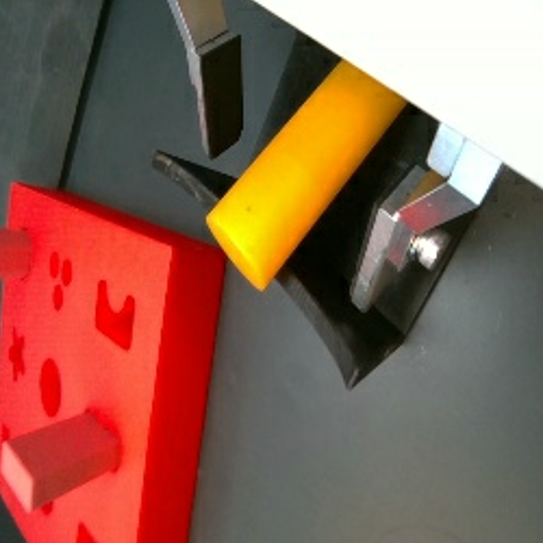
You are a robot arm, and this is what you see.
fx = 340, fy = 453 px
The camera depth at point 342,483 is nineteen centimetres.
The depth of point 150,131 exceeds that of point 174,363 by seven centimetres.
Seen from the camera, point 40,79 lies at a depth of thirty-one centimetres.
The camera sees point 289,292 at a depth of fourteen centimetres.
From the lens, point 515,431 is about fifteen centimetres away.
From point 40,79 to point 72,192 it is eight centimetres.
